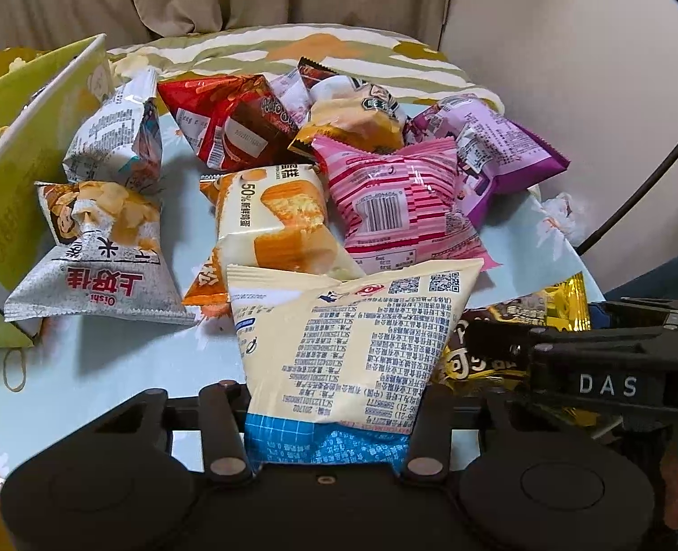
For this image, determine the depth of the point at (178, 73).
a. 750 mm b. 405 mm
a. 750 mm
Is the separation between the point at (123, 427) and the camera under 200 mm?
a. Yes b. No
a. Yes
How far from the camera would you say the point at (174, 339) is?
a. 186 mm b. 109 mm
a. 186 mm
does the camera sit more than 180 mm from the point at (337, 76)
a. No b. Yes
b. Yes
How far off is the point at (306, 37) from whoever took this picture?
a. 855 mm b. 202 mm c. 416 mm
a. 855 mm
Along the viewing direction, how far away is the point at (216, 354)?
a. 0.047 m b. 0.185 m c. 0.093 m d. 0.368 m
b. 0.185 m
